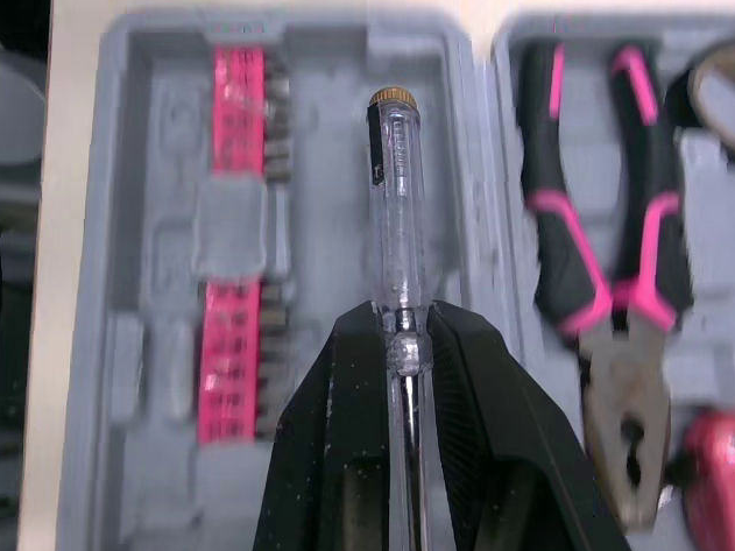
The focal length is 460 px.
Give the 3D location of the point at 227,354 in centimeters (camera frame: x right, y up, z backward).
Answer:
(-3.9, -2.2, -12.8)

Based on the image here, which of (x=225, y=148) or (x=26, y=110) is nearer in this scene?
(x=225, y=148)

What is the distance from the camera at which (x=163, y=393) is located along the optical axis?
127mm

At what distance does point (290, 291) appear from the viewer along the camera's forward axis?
139 mm

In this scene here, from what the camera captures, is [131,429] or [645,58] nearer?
[131,429]

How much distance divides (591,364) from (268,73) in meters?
0.135

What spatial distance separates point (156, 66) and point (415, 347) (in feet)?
0.431

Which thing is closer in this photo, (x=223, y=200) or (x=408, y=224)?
(x=408, y=224)

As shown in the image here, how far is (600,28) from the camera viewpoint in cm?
15.2

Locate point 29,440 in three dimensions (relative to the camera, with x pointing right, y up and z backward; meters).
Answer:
(-0.104, -0.051, -0.139)

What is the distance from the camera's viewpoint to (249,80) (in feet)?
0.471

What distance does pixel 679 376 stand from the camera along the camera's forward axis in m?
0.136

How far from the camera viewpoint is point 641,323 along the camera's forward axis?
0.135 meters

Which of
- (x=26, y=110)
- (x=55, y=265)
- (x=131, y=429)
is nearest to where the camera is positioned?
(x=131, y=429)

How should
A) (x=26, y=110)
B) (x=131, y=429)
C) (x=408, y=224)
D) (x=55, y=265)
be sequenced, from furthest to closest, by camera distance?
(x=26, y=110) → (x=55, y=265) → (x=131, y=429) → (x=408, y=224)

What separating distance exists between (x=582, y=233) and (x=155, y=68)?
0.150m

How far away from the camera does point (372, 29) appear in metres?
0.145

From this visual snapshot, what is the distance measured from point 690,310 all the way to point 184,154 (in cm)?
16.9

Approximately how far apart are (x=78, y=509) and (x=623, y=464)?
5.79 inches

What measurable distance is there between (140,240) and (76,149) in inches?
1.76

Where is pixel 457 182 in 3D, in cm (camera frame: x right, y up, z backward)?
(2.7, 2.8, -13.7)

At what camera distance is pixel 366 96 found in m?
0.157

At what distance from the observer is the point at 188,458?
12.7cm
